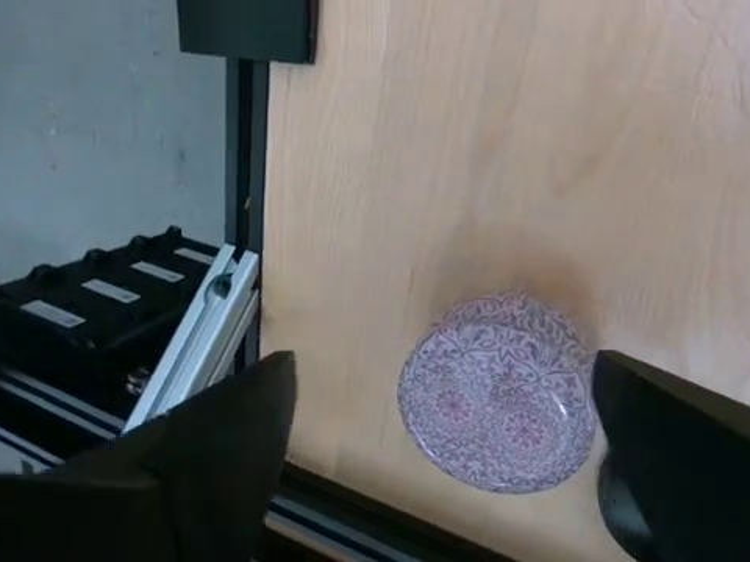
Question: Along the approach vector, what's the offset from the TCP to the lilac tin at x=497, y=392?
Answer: 3.3 cm

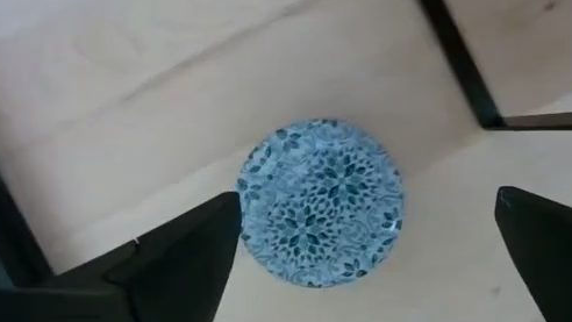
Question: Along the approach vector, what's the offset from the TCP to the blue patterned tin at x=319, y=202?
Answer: 2.6 cm

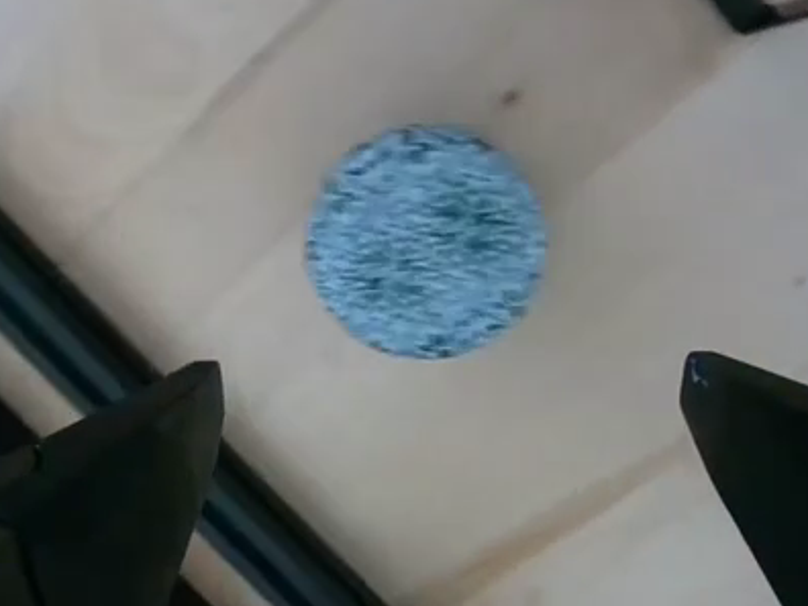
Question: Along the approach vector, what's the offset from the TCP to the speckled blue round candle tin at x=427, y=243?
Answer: 6.5 cm

